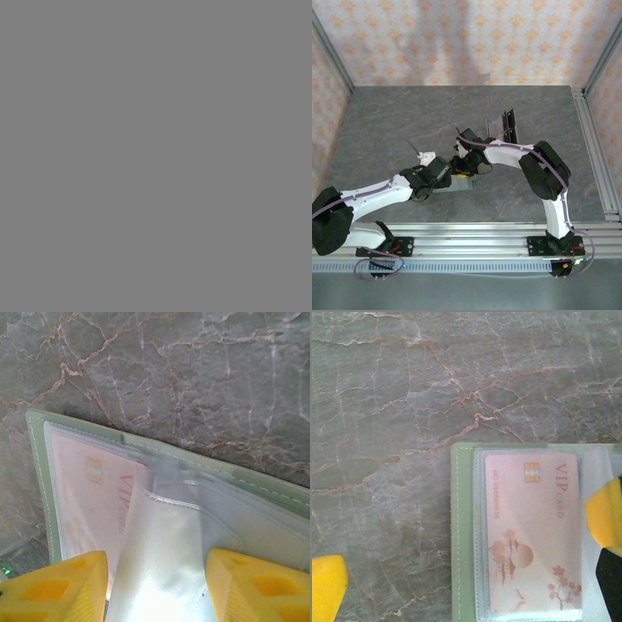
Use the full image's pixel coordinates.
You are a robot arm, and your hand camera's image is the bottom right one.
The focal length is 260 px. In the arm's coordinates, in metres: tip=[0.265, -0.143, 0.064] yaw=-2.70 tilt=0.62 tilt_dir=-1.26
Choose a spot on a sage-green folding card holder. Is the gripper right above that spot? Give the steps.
Sage-green folding card holder: at (461, 532)
Where the gripper would land: (464, 542)
Offset right in the image: about -0.001 m
Offset up in the image: about 0.006 m
Image right, in the arm's axes = (cos(yaw), sin(yaw)) = (cos(-2.70), sin(-2.70)) = (-0.904, -0.427)
Image up, in the arm's axes = (-sin(yaw), cos(yaw)) = (0.427, -0.904)
Move = offset right * image right + offset up * image up = -0.001 * (-0.904, -0.427) + 0.006 * (0.427, -0.904) = (0.003, -0.005) m
Target = tip + move = (0.265, -0.143) + (0.003, -0.005) = (0.268, -0.148) m
Length of the move = sqrt(0.003^2 + (-0.005)^2) = 0.006 m
Lined up (within 0.02 m)? 0.006 < 0.02, so yes
